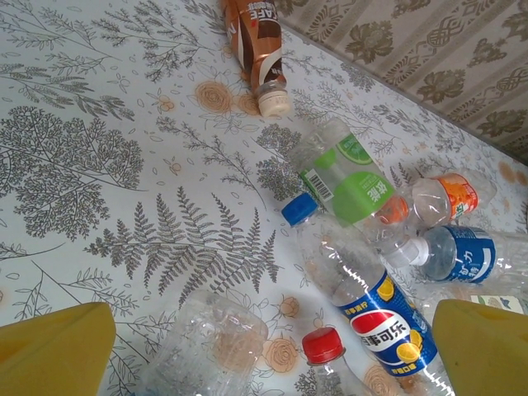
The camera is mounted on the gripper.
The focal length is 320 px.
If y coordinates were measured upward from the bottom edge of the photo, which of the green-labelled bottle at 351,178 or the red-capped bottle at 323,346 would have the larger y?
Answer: the green-labelled bottle
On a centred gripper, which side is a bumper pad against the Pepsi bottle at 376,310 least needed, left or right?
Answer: left
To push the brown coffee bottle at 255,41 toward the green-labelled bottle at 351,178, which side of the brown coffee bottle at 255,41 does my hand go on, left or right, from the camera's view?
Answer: left
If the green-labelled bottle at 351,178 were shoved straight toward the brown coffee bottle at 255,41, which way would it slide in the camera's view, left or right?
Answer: left
